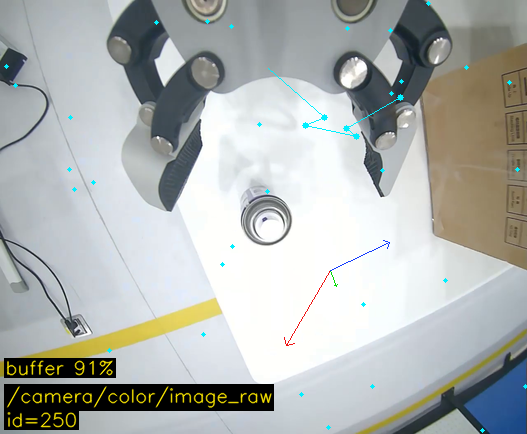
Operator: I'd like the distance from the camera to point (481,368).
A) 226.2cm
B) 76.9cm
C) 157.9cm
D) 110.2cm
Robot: C
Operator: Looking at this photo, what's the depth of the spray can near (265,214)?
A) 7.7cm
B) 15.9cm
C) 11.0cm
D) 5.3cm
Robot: B
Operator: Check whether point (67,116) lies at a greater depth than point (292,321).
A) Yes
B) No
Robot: A
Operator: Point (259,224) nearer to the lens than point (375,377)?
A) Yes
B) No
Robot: A
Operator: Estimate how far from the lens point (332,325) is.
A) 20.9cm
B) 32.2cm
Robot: B
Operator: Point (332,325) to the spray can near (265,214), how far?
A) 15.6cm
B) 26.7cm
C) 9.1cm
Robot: B
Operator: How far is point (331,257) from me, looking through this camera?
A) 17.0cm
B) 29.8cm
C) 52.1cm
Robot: B
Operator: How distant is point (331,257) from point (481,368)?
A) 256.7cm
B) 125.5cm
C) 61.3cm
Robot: A
